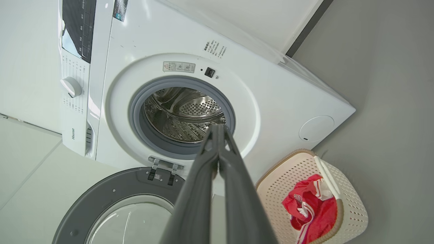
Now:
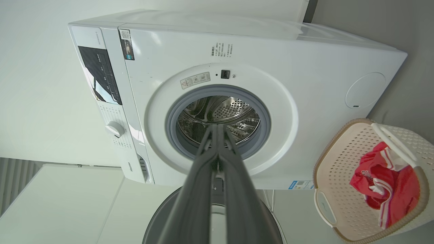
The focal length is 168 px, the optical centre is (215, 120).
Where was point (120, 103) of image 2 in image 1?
[89, 61]
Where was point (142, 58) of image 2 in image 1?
[133, 24]
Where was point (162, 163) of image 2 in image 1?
[112, 140]
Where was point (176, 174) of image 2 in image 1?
[124, 155]
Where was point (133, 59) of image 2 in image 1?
[122, 20]
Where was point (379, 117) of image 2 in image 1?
[320, 153]
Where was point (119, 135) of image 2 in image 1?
[73, 95]
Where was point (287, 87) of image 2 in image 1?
[258, 104]
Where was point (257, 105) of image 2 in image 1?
[228, 112]
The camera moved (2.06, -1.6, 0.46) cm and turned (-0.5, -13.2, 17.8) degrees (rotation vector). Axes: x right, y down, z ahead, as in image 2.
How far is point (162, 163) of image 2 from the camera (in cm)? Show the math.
In image 1: (112, 140)
Lens distortion: small
Without the rotation = (112, 140) rotated by (0.5, 13.2, -17.8) degrees = (168, 159)
Shift in x = 168 - 162 = 6 px, too small to triangulate
Depth by eye ≈ 63.0 cm
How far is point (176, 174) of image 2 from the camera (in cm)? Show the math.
In image 1: (124, 155)
Lens distortion: small
Without the rotation = (124, 155) rotated by (0.5, 13.2, -17.8) degrees = (182, 169)
Shift in x = 182 - 176 = 6 px, too small to triangulate
Depth by eye ≈ 66.6 cm
